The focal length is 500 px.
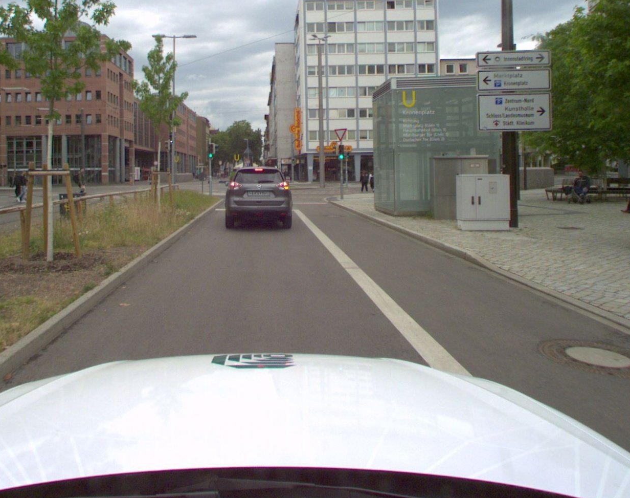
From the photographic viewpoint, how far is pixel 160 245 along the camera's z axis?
949 cm

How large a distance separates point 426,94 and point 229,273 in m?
10.9

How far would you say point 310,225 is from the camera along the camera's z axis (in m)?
14.7

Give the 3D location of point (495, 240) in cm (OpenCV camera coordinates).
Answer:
(354, -22, 1073)

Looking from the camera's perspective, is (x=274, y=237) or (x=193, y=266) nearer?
(x=193, y=266)

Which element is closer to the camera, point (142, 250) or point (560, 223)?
point (142, 250)

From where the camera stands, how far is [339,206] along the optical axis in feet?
76.0

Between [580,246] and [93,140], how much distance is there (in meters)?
67.3

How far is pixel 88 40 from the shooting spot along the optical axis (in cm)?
684

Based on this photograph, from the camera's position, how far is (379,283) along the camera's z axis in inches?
282

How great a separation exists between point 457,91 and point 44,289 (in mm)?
13343

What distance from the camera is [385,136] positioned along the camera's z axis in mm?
16663

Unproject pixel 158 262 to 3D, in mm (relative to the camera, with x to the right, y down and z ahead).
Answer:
(-2698, 229, 8292)

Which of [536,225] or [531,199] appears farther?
[531,199]

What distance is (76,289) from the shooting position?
19.4ft

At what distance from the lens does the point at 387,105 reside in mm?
16144

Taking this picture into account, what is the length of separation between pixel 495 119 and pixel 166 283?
31.8 feet

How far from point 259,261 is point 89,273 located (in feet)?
9.32

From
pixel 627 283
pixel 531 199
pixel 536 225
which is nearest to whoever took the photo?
pixel 627 283

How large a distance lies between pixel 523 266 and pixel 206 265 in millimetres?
4945

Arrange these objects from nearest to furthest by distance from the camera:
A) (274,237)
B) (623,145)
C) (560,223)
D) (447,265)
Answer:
(447,265)
(274,237)
(560,223)
(623,145)

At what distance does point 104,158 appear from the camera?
62.6 m

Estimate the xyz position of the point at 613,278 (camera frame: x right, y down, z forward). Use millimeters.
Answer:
(3943, 319, 7492)
